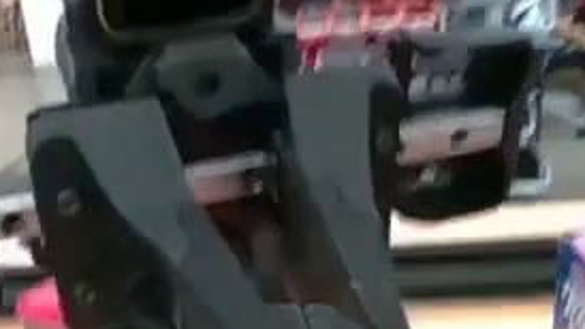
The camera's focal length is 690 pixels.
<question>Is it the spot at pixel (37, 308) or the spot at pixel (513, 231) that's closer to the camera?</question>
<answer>spot at pixel (37, 308)</answer>
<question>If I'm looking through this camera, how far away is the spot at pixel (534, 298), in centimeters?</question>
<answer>53.8</answer>
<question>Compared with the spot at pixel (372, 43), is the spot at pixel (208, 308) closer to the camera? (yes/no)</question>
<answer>Yes</answer>
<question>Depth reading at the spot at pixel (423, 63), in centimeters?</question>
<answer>19.5</answer>
